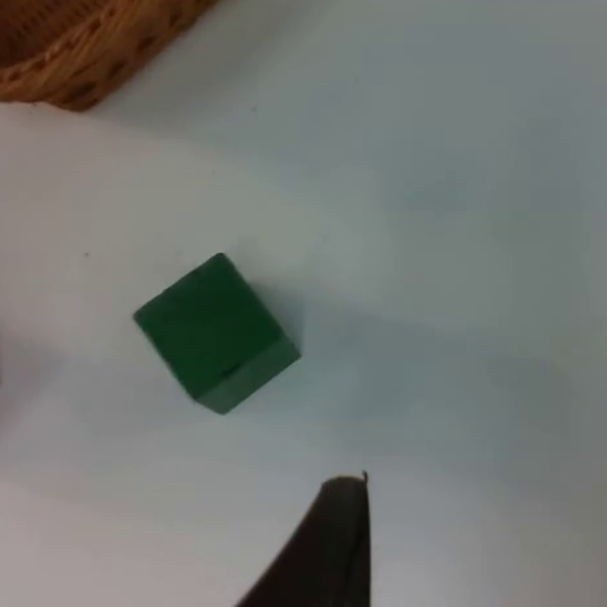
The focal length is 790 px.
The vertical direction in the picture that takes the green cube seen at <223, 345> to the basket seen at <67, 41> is up.
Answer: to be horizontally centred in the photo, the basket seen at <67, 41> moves right.
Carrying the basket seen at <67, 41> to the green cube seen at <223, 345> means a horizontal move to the right in the frame.
